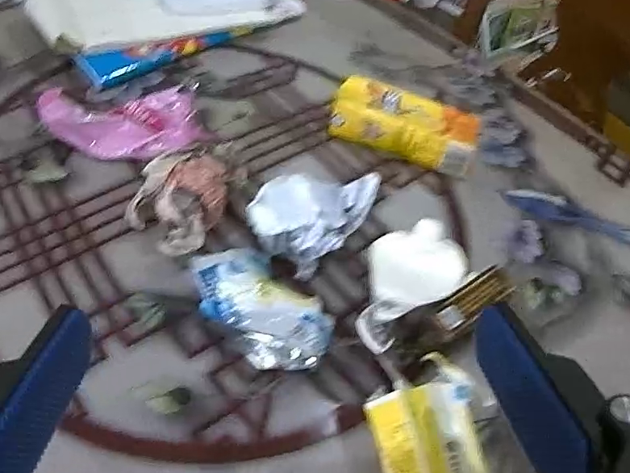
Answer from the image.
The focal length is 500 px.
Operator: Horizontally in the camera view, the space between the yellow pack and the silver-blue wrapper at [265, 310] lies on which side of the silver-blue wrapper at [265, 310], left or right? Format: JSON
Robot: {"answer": "right"}
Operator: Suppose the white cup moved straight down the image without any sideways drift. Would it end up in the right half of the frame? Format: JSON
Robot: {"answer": "yes"}
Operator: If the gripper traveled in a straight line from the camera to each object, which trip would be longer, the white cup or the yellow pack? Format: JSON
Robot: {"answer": "the yellow pack"}
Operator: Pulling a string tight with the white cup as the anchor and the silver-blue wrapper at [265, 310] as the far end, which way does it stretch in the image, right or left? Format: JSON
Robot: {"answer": "left"}
